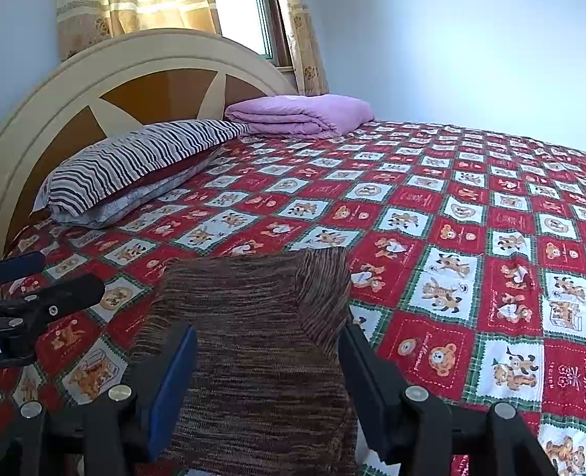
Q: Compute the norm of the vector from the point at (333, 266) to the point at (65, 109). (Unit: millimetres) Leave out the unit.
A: 984
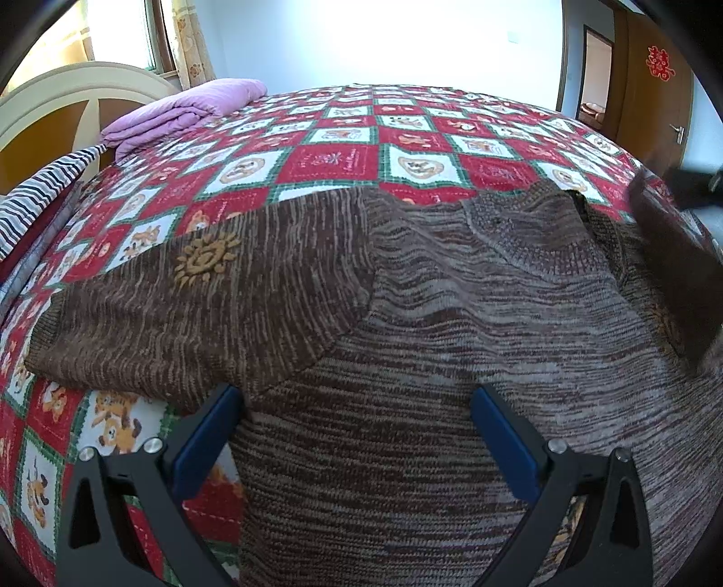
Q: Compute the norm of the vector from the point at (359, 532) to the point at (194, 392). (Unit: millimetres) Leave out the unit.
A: 89
